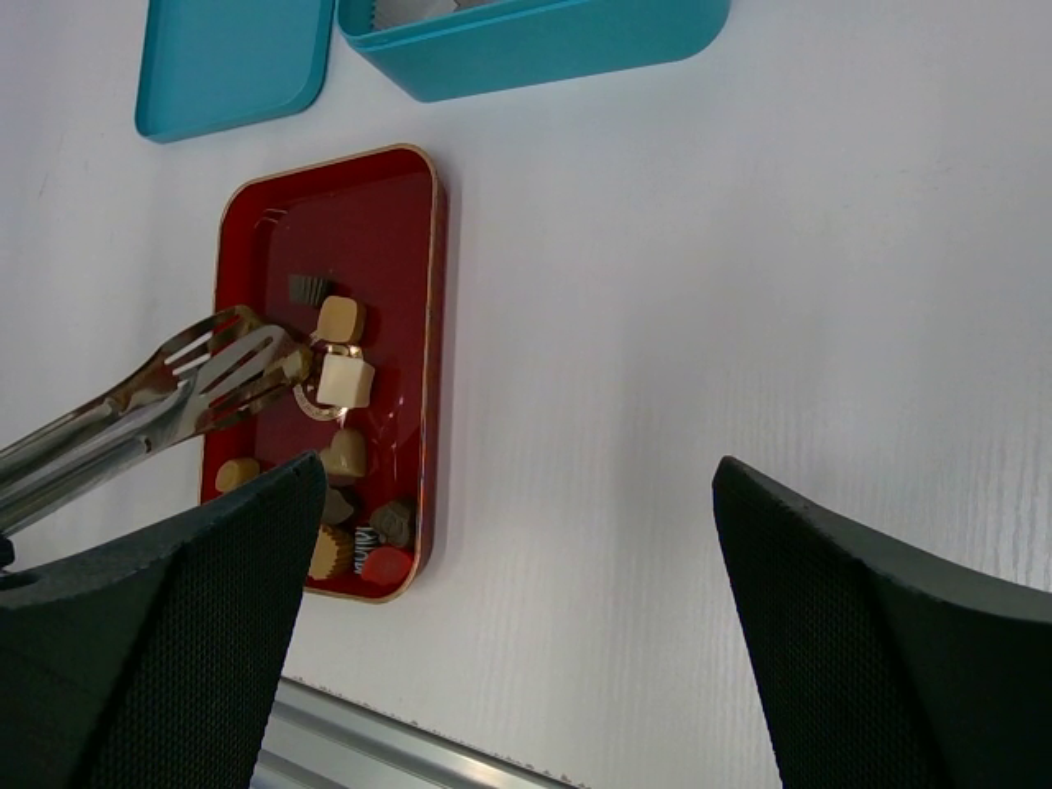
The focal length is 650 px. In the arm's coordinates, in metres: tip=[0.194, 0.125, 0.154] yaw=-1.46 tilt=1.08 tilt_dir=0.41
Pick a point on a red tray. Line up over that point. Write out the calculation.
Red tray: pixel (359, 221)
Spot straight below the gripper: (683, 476)
Offset right in the image: about -0.184 m
Offset up in the image: about 0.146 m
Image right, in the arm's axes = (cos(yaw), sin(yaw)) = (cos(-1.46), sin(-1.46)) = (0.111, -0.994)
Image up, in the arm's axes = (-sin(yaw), cos(yaw)) = (0.994, 0.111)
Move = offset right * image right + offset up * image up = -0.184 * (0.111, -0.994) + 0.146 * (0.994, 0.111) = (0.125, 0.199) m
Target = tip + move = (0.194, 0.125) + (0.125, 0.199) = (0.319, 0.324) m
Distance to move = sqrt(0.125^2 + 0.199^2) = 0.235 m
Lined up already (within 0.02 m)? 0.235 >= 0.02, so no
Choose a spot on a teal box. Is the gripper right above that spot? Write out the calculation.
Teal box: pixel (502, 45)
Spot straight below the gripper: (683, 476)
Offset right in the image: about -0.068 m
Offset up in the image: about 0.197 m
Image right, in the arm's axes = (cos(yaw), sin(yaw)) = (cos(-1.46), sin(-1.46)) = (0.111, -0.994)
Image up, in the arm's axes = (-sin(yaw), cos(yaw)) = (0.994, 0.111)
Move = offset right * image right + offset up * image up = -0.068 * (0.111, -0.994) + 0.197 * (0.994, 0.111) = (0.188, 0.089) m
Target = tip + move = (0.194, 0.125) + (0.188, 0.089) = (0.382, 0.214) m
Distance to move = sqrt(0.188^2 + 0.089^2) = 0.208 m
Lined up (within 0.02 m)? 0.208 >= 0.02, so no
